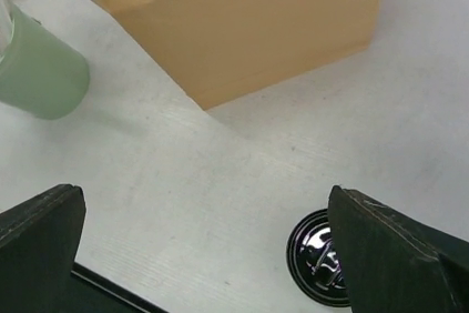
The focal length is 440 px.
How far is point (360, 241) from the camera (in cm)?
10.7
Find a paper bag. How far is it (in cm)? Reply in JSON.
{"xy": [276, 2], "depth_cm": 34.4}
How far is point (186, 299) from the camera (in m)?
0.48
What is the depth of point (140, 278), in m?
0.50
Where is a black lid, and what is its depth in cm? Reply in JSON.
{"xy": [313, 261], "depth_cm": 42.9}
